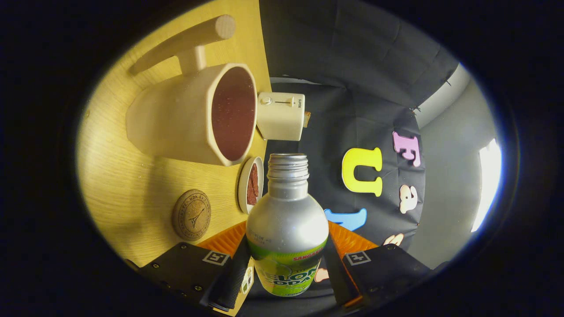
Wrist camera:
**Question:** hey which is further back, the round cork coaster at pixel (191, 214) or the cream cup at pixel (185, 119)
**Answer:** round cork coaster

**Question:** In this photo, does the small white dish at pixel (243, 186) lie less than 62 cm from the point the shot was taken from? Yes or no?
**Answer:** yes

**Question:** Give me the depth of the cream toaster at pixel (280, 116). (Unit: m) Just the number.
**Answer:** 0.400

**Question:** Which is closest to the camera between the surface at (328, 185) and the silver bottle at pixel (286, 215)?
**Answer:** silver bottle at pixel (286, 215)

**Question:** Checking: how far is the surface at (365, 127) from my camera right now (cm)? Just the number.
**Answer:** 84.5

